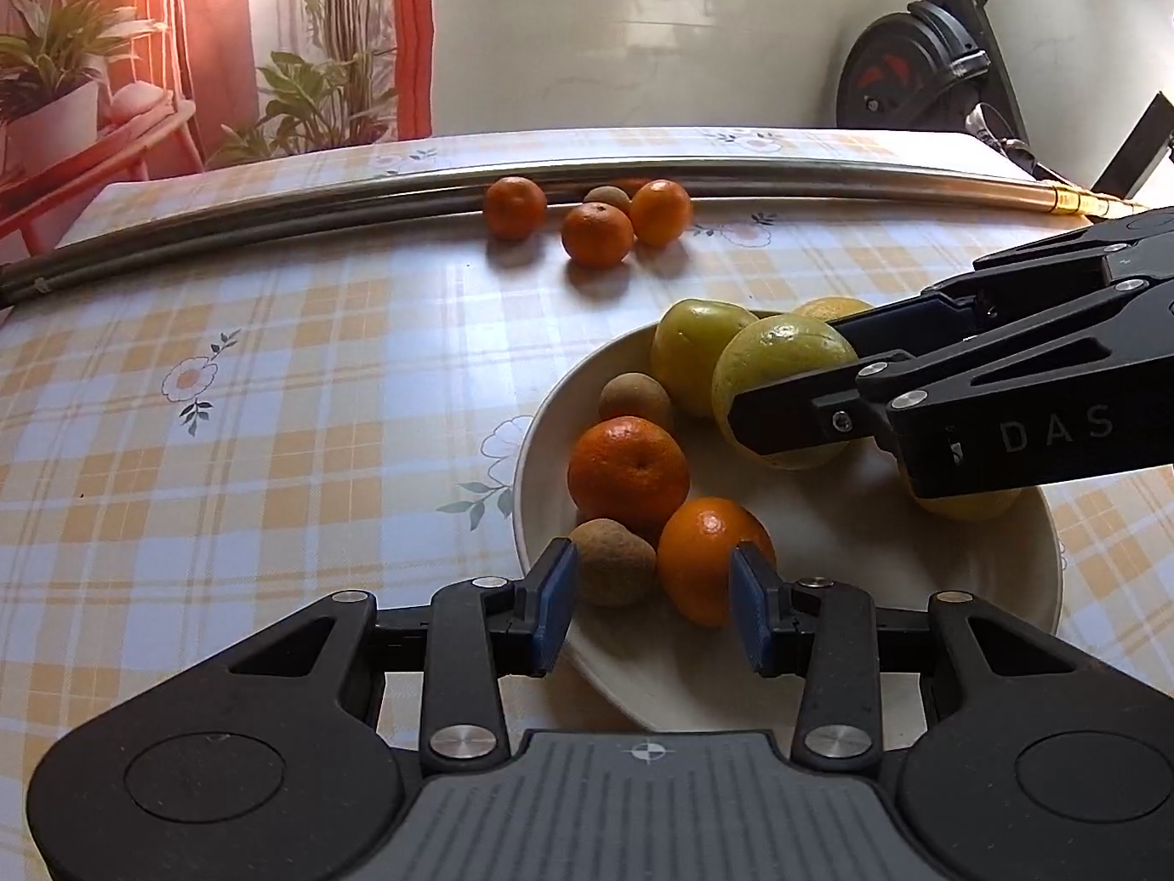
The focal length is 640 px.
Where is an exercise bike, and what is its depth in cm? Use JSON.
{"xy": [928, 68], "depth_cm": 108.3}
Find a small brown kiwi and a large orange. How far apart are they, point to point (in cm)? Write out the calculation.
Small brown kiwi: pixel (617, 567), depth ~ 17.8 cm
Large orange: pixel (626, 471), depth ~ 19.4 cm
Gap across the image ~ 2.6 cm
Depth gap = 19.4 - 17.8 = 1.6 cm
Total distance = sqrt(gap across the image**2 + depth gap**2) = sqrt(2.6**2 + 1.6**2) = 3.1 cm
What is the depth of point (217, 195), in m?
0.372
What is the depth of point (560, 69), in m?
1.291
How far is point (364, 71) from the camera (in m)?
0.899
